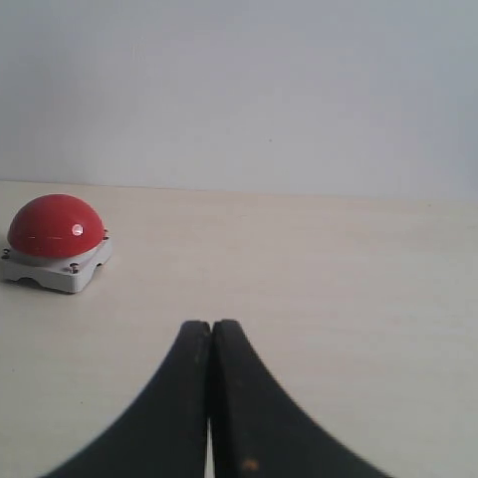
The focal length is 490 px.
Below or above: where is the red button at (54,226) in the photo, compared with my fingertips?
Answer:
Above.
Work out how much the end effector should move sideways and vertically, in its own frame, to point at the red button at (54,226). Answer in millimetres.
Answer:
Left 141 mm, then down 91 mm.
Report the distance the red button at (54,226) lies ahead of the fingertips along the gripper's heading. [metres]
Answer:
0.326 m.
